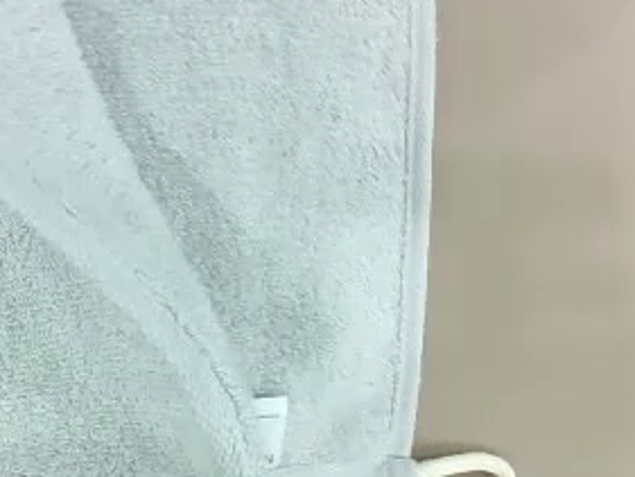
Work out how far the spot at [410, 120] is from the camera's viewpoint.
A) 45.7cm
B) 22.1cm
B) 22.1cm

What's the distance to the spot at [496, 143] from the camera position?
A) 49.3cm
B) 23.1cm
B) 23.1cm

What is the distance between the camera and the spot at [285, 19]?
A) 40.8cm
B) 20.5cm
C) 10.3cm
B) 20.5cm

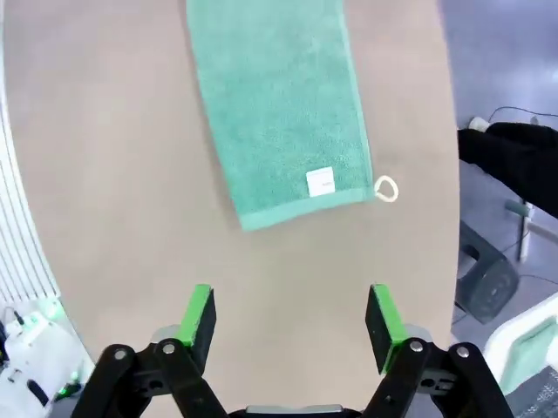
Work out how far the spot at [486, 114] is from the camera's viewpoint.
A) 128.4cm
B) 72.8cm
A) 128.4cm

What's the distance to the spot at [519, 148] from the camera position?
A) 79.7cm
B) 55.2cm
A) 79.7cm

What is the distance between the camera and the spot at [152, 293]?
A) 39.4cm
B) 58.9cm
A) 39.4cm

